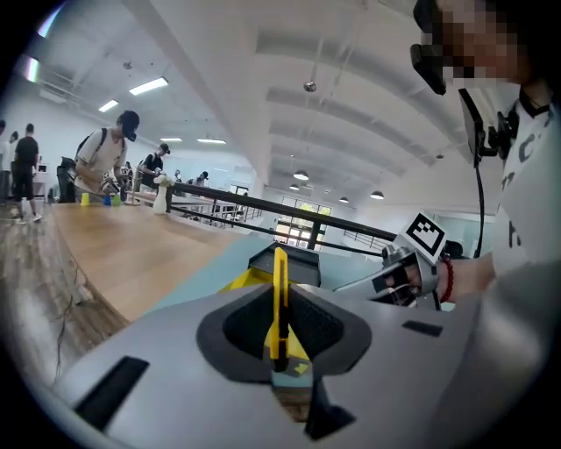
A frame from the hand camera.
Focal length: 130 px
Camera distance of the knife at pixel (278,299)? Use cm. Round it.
Roughly 10 centimeters
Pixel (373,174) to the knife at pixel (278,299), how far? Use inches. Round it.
Roughly 244 inches
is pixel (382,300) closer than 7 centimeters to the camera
No
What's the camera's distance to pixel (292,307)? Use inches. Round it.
Roughly 4 inches
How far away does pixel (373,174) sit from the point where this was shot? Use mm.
Roughly 4546 millimeters
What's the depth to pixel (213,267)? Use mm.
Roughly 390 millimeters
